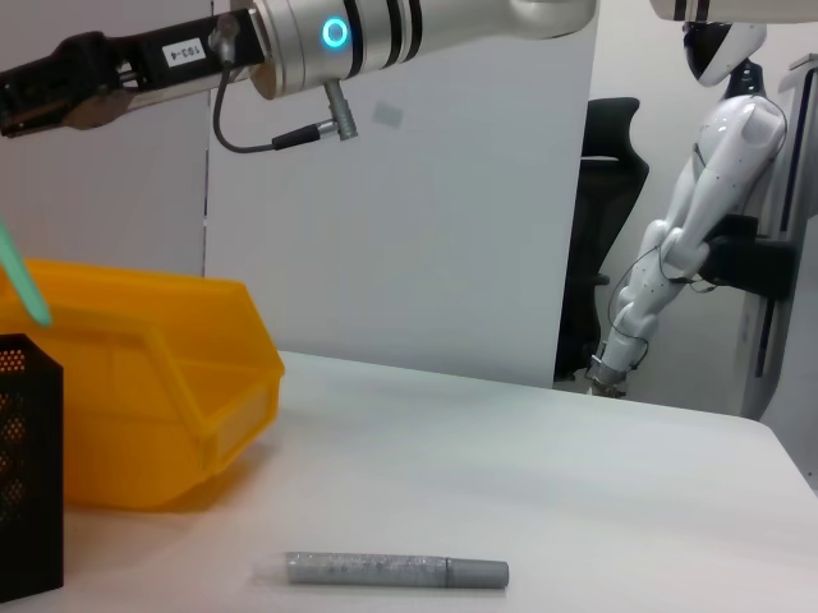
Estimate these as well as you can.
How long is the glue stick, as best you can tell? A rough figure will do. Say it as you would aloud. One hundred thirty millimetres
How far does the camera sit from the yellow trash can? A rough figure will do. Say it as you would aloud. Four hundred thirty-one millimetres
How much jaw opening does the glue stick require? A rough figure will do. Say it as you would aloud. Fifteen millimetres
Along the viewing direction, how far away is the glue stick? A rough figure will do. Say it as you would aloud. Three hundred ninety-five millimetres
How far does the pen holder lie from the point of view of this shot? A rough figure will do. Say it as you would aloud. Three hundred fifty-four millimetres
